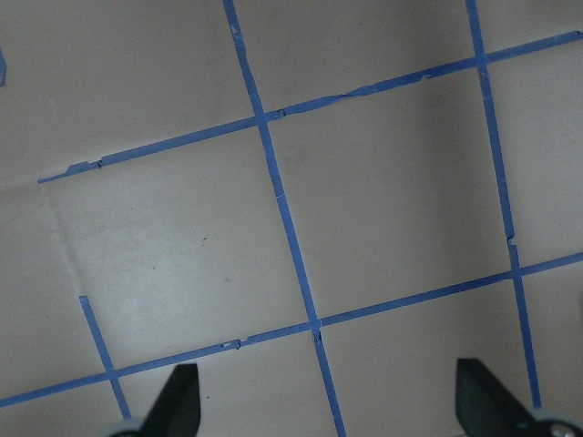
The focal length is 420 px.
depth reading for the point at [240, 419] (centimeters): 51.3
the point at [168, 39] distance from lens (centimeters): 43.0
the point at [140, 248] camera depth (centimeters): 47.1
estimated depth of the point at [266, 370] (centimeters): 50.1
the point at [517, 22] z-depth (centimeters): 43.1
the point at [81, 270] observed depth (centimeters): 47.5
camera depth of the point at [422, 152] (centimeters): 45.5
